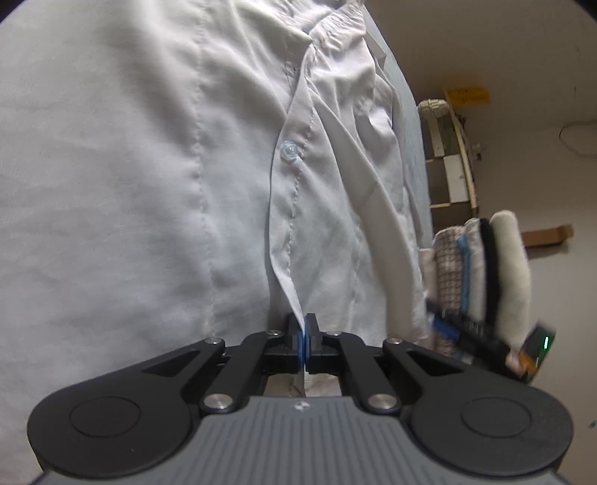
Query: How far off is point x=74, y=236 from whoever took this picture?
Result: 6.5 cm
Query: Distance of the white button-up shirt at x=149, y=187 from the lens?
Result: 8.8 cm
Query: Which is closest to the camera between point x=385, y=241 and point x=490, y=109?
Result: Point x=385, y=241
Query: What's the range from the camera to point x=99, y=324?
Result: 7.1 cm
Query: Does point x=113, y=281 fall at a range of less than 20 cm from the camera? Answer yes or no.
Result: Yes
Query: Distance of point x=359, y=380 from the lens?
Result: 6.8 cm
